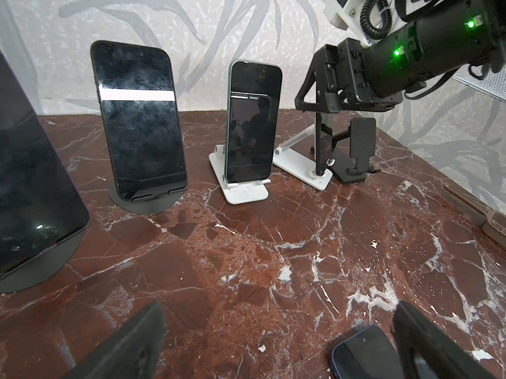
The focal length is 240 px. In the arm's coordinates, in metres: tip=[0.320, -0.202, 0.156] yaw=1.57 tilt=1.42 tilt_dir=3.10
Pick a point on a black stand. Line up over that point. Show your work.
Black stand: pixel (147, 206)
Going straight down, the gripper lands: below the picture
Gap right in the picture ≈ -0.130 m
Gap up in the picture ≈ 0.171 m
Picture right, in the arm's axes = (cos(yaw), sin(yaw)) = (cos(1.57), sin(1.57)) = (0.001, 1.000)
Picture up, in the arm's axes = (-sin(yaw), cos(yaw)) = (-1.000, 0.001)
Move = gap right × picture right + gap up × picture up = -0.130 × (0.001, 1.000) + 0.171 × (-1.000, 0.001) = (-0.171, -0.130) m
New position = tip + move = (0.320, -0.202) + (-0.171, -0.130) = (0.149, -0.332) m
Distance to move = √((-0.171)² + (-0.130)²) = 0.215 m
Lined up before the move (within 0.02 m)? 0.215 ≥ 0.02, so no
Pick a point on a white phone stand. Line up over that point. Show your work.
White phone stand: pixel (248, 191)
Going straight down, the gripper lands: below the picture
Gap right in the picture ≈ -0.011 m
Gap up in the picture ≈ 0.227 m
Picture right, in the arm's axes = (cos(yaw), sin(yaw)) = (cos(1.57), sin(1.57)) = (0.001, 1.000)
Picture up, in the arm's axes = (-sin(yaw), cos(yaw)) = (-1.000, 0.001)
Move = gap right × picture right + gap up × picture up = -0.011 × (0.001, 1.000) + 0.227 × (-1.000, 0.001) = (-0.227, -0.011) m
New position = tip + move = (0.320, -0.202) + (-0.227, -0.011) = (0.093, -0.213) m
Distance to move = √((-0.227)² + (-0.011)²) = 0.227 m
Lined up before the move (within 0.02 m)? 0.227 ≥ 0.02, so no
